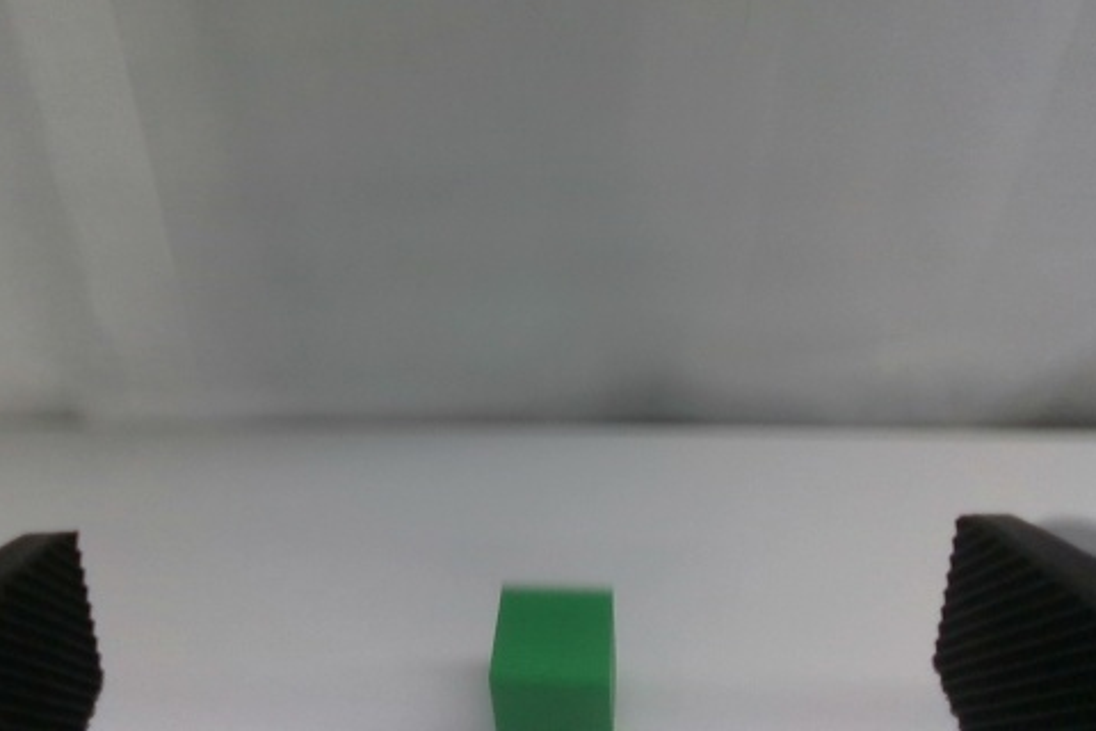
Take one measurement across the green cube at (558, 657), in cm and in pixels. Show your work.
Actual size: about 5.1 cm
Endpoints: (492, 657), (615, 657)
Size in the image = 615 - 492 = 123 px
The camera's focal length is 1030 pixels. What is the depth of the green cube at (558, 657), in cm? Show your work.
Depth = focal length * actual size / size in the image = 1030 * 5.1 / 123 = 42.7 cm
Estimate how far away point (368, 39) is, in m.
0.520
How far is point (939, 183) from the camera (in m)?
0.556
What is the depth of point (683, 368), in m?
0.636
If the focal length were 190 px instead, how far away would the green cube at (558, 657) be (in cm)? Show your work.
Depth = focal length * actual size / size in the image = 190 * 5.1 / 123 = 7.9 cm
